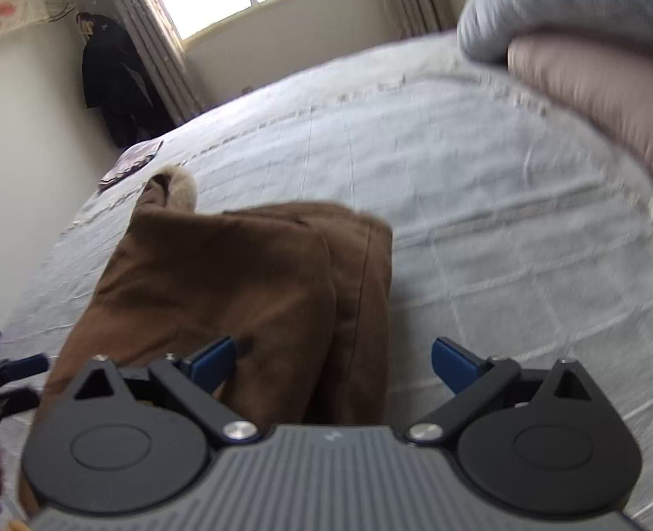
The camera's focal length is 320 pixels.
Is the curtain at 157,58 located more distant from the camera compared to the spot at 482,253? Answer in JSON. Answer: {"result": true}
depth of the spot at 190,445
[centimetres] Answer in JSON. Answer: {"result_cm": 4.9}
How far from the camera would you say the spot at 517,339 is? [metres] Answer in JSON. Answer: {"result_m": 0.181}
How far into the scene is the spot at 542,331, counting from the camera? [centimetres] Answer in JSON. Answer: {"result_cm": 17.7}
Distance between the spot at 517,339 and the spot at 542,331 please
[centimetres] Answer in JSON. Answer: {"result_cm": 2.0}
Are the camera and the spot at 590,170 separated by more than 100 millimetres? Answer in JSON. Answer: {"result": true}
